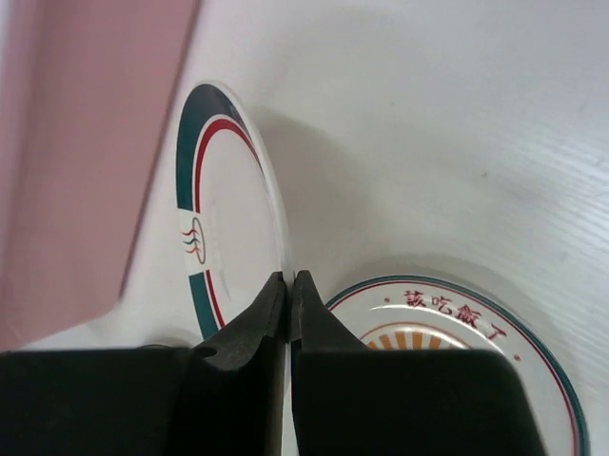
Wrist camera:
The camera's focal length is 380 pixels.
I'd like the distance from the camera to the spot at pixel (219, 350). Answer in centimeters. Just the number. 7.4
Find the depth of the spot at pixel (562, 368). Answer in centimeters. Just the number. 21.0
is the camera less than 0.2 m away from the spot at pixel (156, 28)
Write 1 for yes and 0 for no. 0
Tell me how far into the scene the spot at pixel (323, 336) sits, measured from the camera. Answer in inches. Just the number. 3.2
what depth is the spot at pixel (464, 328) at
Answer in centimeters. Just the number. 22.9
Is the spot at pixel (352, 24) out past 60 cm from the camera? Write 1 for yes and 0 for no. 0
